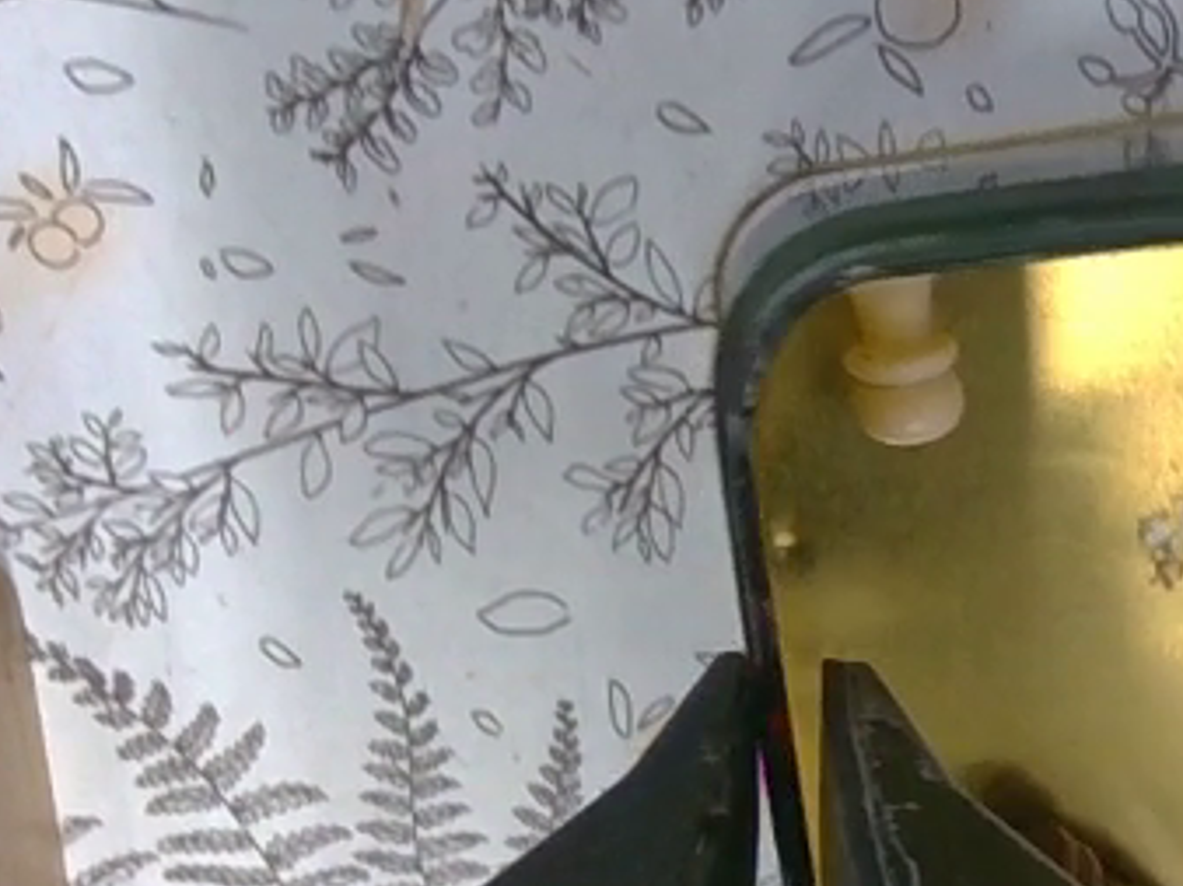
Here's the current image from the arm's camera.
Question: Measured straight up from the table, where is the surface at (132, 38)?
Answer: around 0.0cm

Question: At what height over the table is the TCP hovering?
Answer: around 3.3cm

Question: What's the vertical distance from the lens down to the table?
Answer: around 16.8cm

